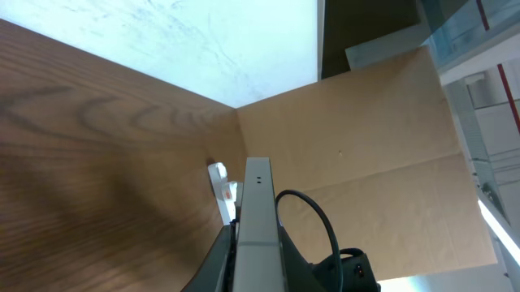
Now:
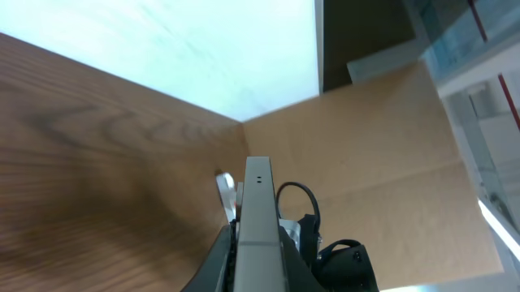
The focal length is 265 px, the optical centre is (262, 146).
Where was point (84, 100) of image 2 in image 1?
[55, 82]
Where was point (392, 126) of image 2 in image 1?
[391, 115]
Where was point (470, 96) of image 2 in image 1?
[467, 85]
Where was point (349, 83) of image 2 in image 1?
[348, 69]
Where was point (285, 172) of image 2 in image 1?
[280, 161]
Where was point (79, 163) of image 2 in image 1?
[47, 153]
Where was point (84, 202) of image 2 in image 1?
[53, 197]
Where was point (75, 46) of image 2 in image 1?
[40, 18]
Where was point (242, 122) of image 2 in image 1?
[236, 107]
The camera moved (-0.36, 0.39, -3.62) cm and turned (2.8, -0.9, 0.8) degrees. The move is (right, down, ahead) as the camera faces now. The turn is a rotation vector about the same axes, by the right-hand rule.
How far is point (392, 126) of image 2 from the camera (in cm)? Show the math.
In image 1: (391, 115)
Lens distortion: small
Without the rotation = (391, 115) rotated by (-2.8, 0.9, -0.8) degrees = (395, 126)
Parallax in x = 395 - 392 = 3 px, too small to triangulate
Depth by eye ≈ 102.3 cm
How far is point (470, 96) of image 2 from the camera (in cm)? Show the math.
In image 1: (467, 85)
Lens distortion: small
Without the rotation = (467, 85) rotated by (-2.8, 0.9, -0.8) degrees = (471, 95)
Parallax in x = 471 - 470 = 1 px, too small to triangulate
Depth by eye ≈ 306.7 cm
